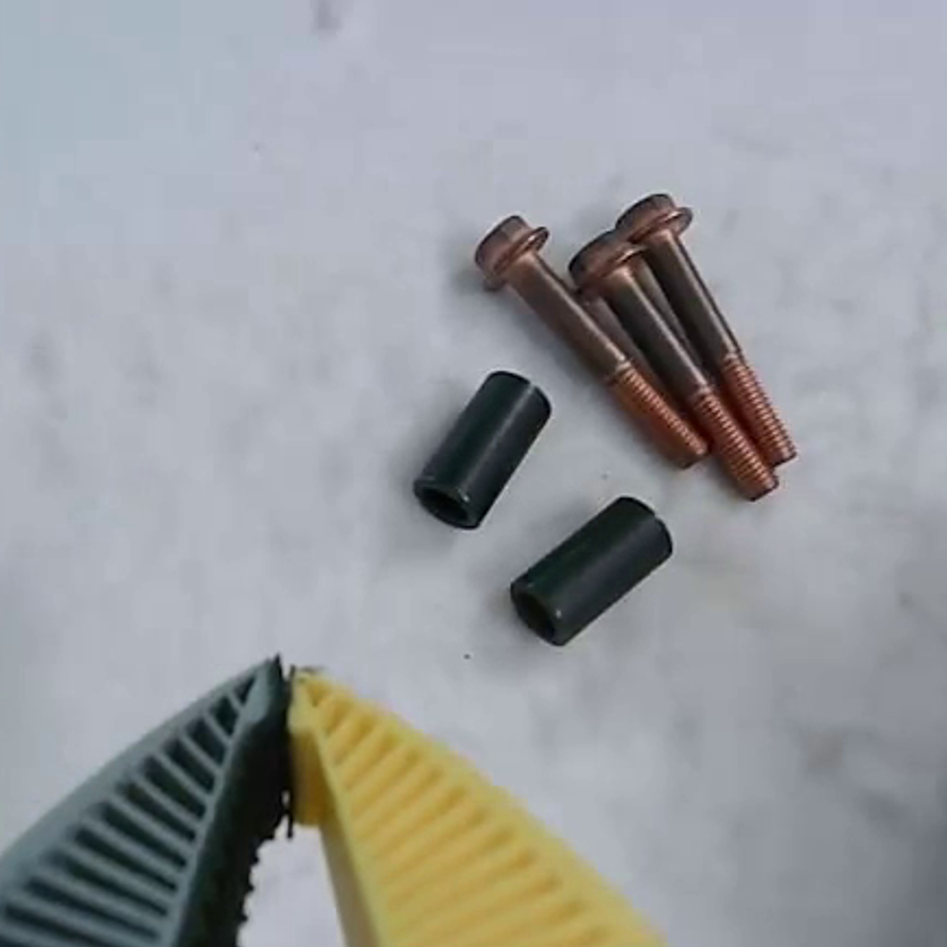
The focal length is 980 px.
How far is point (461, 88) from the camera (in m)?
0.278
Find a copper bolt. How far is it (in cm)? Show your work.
Pixel: (507, 256)
Opposite edges: (493, 227), (666, 457)
Size in pixels = √((666 − 493)² + (457 − 227)²) = 288 px
Real size ≈ 7.2 cm
Distance from the camera = focal length × real size ÷ size in pixels = 980 × 7.2 ÷ 288 = 24.5 cm
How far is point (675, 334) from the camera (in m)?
0.248
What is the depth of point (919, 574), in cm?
23.6
